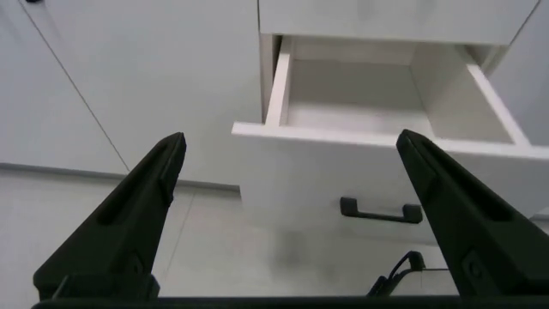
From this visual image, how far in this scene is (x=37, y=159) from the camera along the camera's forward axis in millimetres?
797

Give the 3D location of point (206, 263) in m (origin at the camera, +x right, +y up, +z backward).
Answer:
(-0.172, -0.272, -0.726)

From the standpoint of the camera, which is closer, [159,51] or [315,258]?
[159,51]

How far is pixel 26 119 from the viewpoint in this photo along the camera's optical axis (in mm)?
675

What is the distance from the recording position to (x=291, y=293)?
0.684 meters

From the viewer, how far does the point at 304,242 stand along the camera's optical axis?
0.762 metres

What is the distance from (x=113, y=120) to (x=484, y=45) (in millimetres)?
727

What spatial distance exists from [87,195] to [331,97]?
782 mm

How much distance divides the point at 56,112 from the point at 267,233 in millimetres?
592

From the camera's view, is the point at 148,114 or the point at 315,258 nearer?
the point at 148,114

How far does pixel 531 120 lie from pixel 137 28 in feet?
2.330

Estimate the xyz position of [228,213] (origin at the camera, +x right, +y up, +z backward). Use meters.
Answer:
(-0.129, -0.158, -0.817)

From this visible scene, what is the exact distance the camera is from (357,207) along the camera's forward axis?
1.187ft

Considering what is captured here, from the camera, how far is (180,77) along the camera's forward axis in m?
0.528

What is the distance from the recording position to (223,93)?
539 mm

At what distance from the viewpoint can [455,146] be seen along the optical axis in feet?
0.903

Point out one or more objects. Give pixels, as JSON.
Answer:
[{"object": "open drawer", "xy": [377, 136]}]

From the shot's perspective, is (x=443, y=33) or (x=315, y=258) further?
(x=315, y=258)
